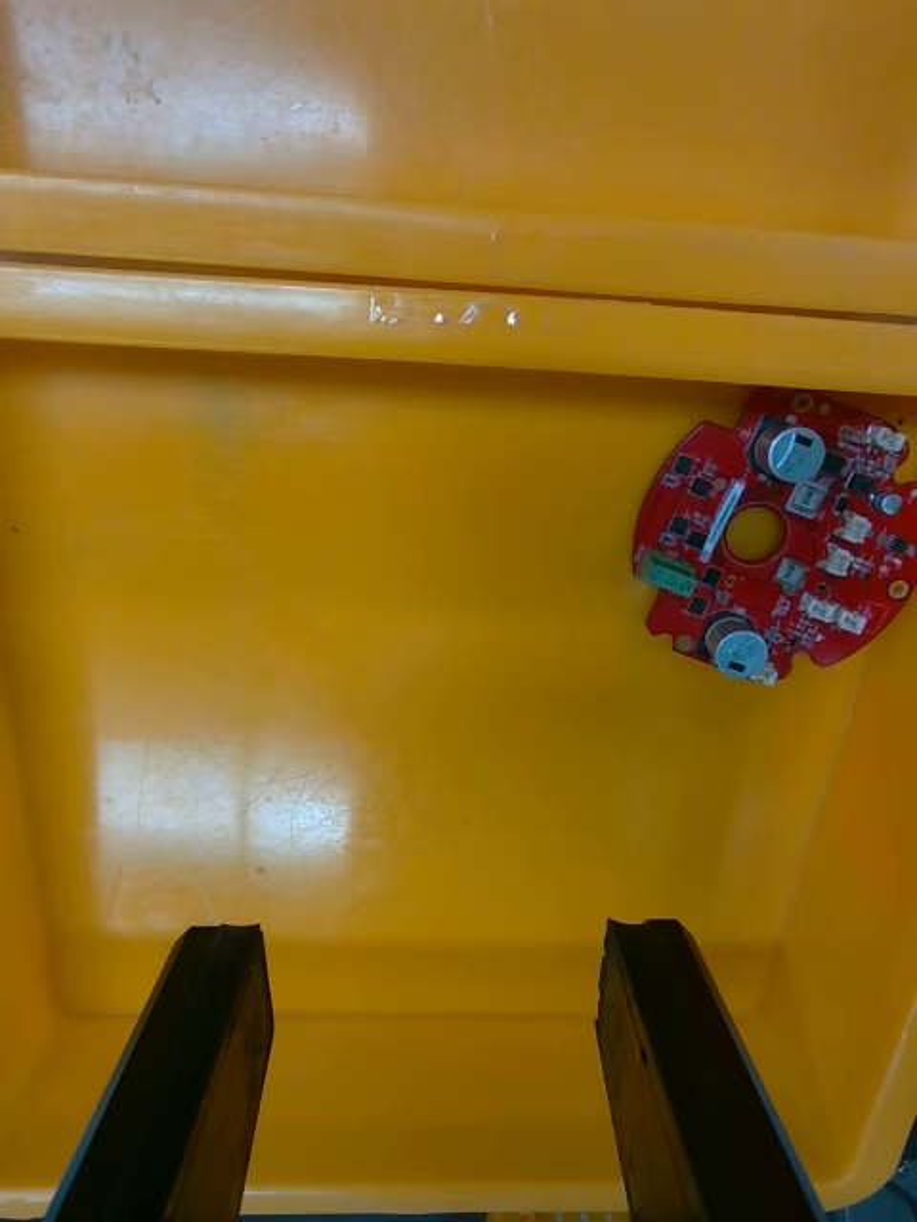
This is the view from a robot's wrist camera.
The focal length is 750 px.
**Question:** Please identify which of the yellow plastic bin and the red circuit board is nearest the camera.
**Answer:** the yellow plastic bin

